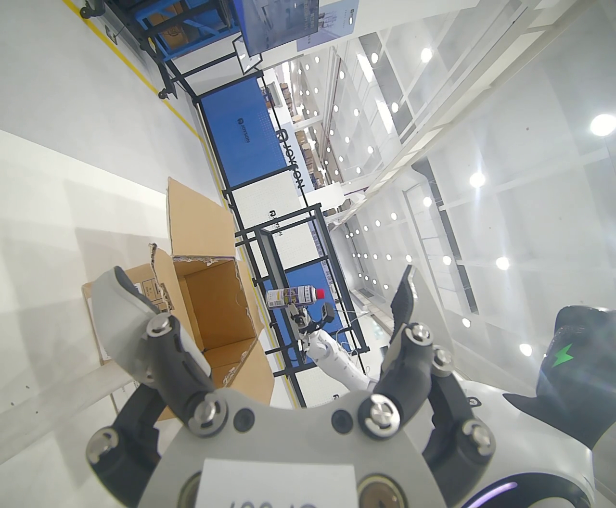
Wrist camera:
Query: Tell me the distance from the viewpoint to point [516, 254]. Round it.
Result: 386 centimetres
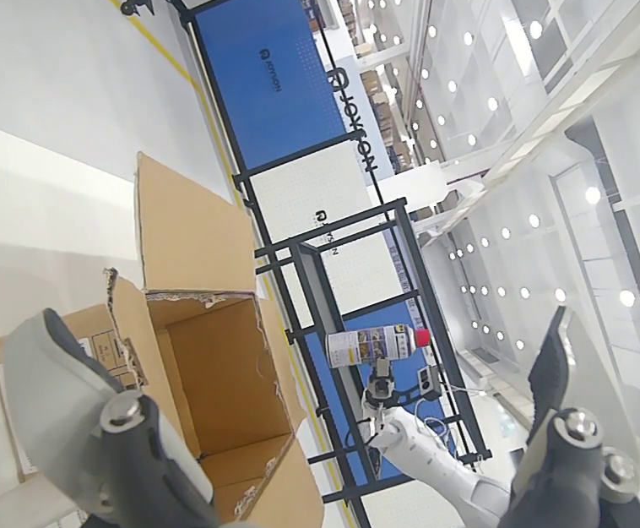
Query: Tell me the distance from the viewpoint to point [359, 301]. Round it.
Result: 339 centimetres
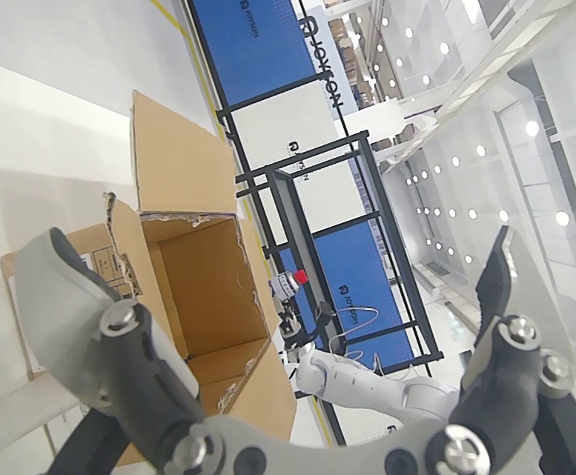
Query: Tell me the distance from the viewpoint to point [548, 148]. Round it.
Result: 454 centimetres
